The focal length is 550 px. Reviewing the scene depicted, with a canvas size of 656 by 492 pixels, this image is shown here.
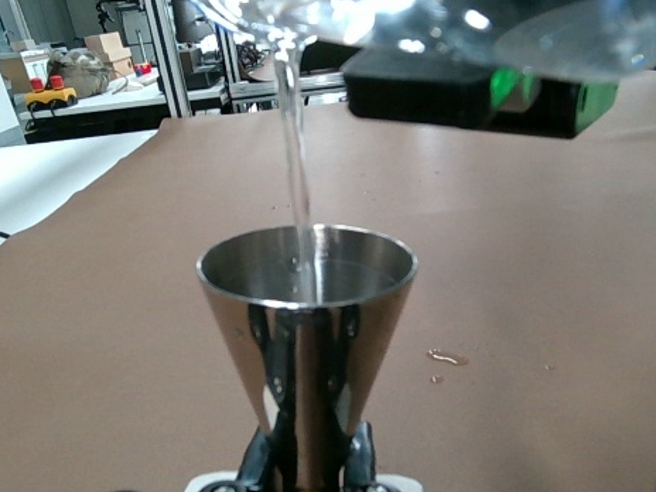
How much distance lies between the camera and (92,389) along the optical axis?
373 mm

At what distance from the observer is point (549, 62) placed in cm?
11.8

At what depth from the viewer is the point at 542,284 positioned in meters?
0.425

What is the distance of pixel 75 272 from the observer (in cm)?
56.4

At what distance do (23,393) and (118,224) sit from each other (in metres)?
0.337

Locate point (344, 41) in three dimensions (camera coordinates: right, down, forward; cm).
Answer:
(0.4, -4.5, 12.3)

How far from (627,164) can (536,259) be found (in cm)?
29.6

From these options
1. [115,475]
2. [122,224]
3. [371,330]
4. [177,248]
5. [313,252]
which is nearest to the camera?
[371,330]

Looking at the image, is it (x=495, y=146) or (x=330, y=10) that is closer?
(x=330, y=10)

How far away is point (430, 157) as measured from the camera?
794 millimetres

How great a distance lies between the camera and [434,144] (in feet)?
2.789

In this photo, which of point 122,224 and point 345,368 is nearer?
point 345,368

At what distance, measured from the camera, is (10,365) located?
0.415 m

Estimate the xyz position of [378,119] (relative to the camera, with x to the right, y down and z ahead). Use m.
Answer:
(0.015, -0.038, 0.167)

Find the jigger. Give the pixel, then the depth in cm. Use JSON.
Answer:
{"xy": [308, 330], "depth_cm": 9.5}

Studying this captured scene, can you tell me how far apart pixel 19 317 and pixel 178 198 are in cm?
30.5

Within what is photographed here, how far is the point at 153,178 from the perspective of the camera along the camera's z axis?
0.868 metres

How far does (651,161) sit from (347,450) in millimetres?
687
